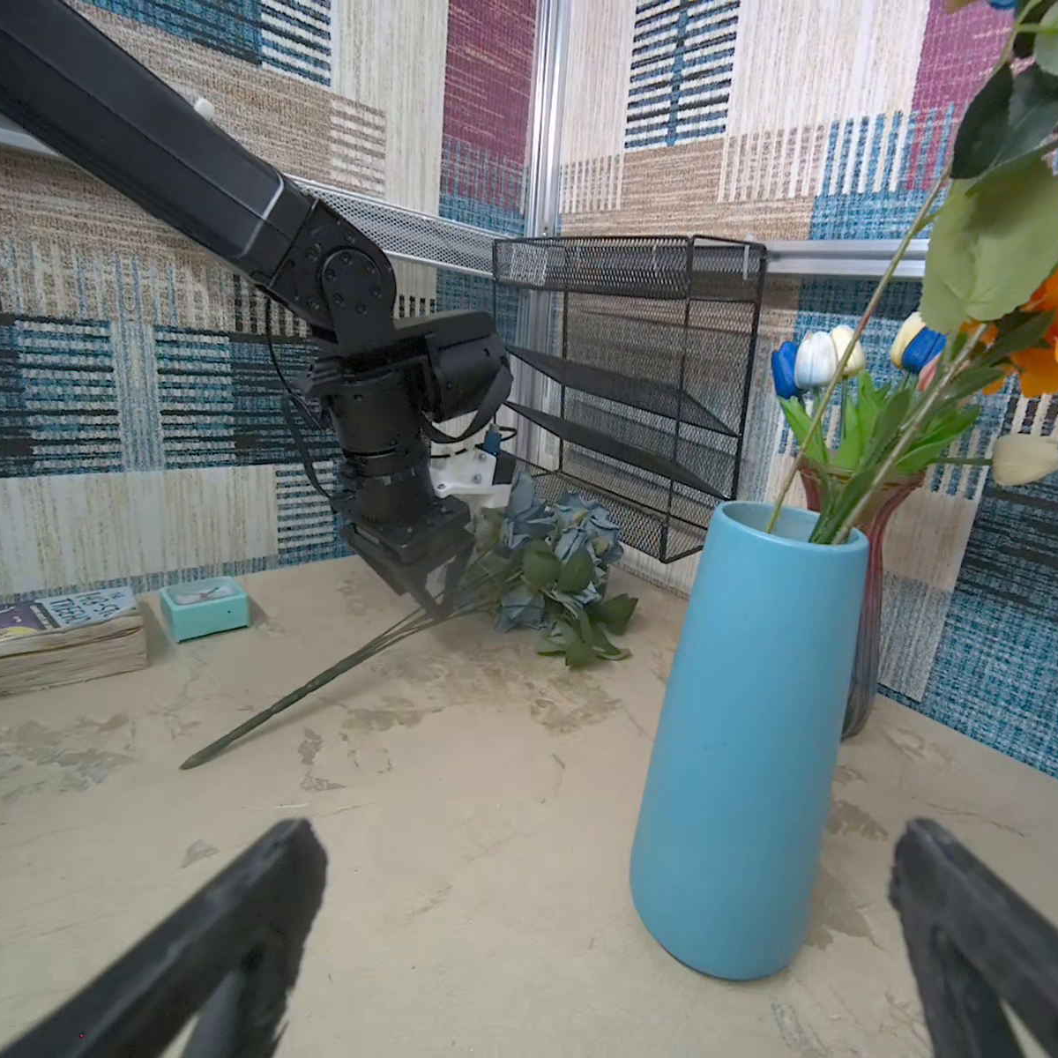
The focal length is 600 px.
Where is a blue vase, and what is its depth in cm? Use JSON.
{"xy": [749, 733], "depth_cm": 26.8}
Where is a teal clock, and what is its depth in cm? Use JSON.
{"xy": [204, 605], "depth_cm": 53.7}
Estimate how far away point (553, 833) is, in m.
0.378
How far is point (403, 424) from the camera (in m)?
0.415
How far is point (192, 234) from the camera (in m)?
0.320
